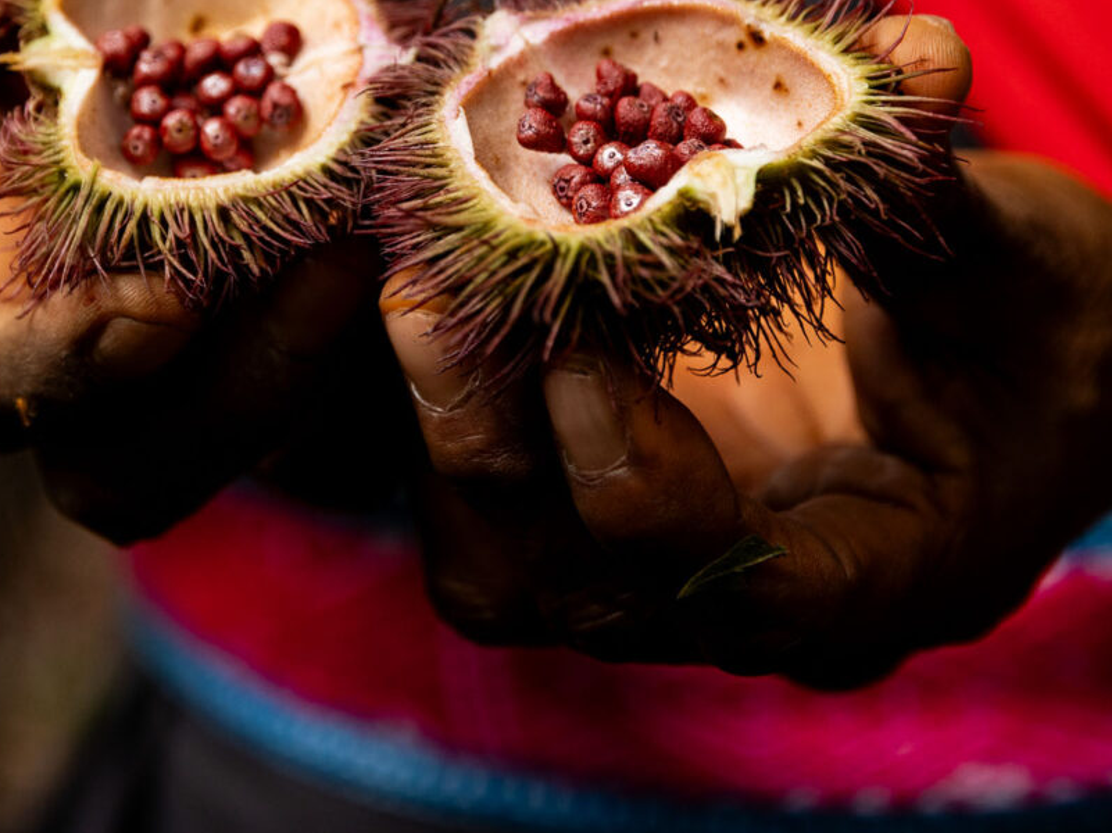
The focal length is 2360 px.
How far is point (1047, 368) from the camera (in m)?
0.252
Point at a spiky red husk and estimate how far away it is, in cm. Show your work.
Pixel: (667, 247)
Endpoints: (376, 233), (948, 157)
Size in pixels = sqrt((948 - 376)^2 + (233 - 157)^2) = 577 px
True size: about 6.2 cm
Depth = focal length * true size / size in pixels = 2360 * 6.2 / 577 = 25.4 cm
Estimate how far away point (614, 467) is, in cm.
23.3
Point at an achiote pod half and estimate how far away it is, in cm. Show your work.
Pixel: (662, 197)
Endpoints: (372, 202), (944, 117)
Size in pixels = sqrt((944 - 372)^2 + (202 - 117)^2) = 578 px
True size: about 6.4 cm
Depth = focal length * true size / size in pixels = 2360 * 6.4 / 578 = 26.1 cm
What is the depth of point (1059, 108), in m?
0.306
